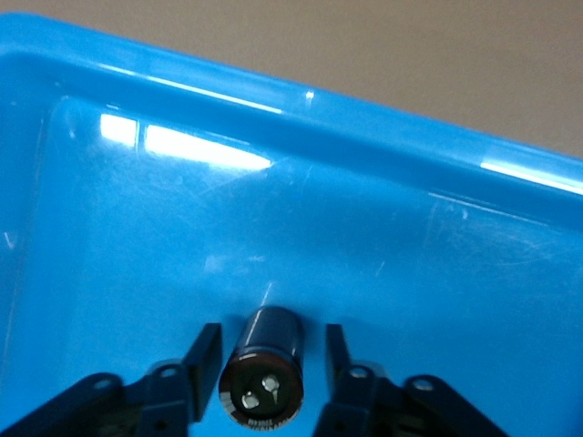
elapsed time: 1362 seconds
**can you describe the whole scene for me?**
a shiny blue plastic tray sits on a plain brownish surface, with bright light reflecting off it. near the bottom, a dark cylindrical capacitor with two metal terminals lies in the tray between two black gripper fingers.

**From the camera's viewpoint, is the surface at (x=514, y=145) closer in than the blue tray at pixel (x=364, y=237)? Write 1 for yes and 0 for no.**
1

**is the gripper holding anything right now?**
no, its fingers are open on either side of the capacitor with gaps showing, so it doesn't seem to be holding anything.

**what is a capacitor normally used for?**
storing electrical charge

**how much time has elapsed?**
1362 seconds have elapsed.

